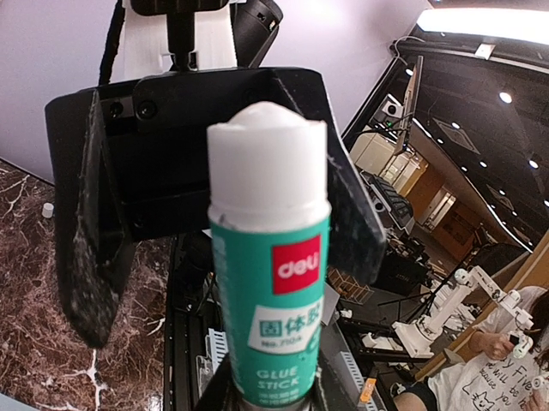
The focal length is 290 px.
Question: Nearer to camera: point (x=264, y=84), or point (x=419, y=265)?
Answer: point (x=264, y=84)

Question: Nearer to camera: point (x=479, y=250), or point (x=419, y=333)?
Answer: point (x=419, y=333)

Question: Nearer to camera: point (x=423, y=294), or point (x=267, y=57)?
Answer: point (x=267, y=57)

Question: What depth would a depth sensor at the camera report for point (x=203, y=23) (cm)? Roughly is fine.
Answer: 15

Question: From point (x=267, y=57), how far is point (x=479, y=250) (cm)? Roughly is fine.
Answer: 281

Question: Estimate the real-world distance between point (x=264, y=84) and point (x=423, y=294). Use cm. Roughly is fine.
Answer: 436

